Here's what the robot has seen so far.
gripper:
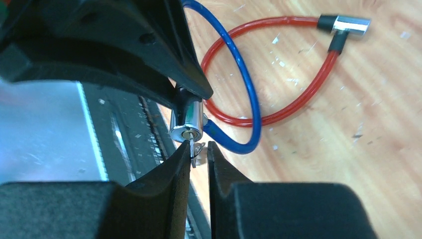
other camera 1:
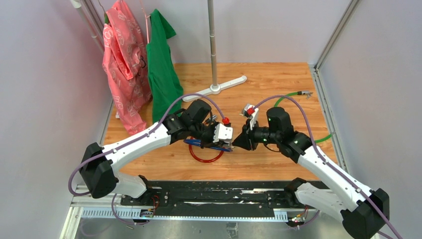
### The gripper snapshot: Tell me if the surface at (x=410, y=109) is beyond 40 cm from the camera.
No.

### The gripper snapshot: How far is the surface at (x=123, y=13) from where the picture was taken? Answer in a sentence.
It's 8.8 cm away.

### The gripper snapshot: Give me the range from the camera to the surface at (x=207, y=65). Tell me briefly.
Maybe 36.5 cm.

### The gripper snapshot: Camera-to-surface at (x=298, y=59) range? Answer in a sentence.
It's about 31.4 cm away.

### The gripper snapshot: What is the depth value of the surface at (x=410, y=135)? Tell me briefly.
Roughly 24.9 cm.

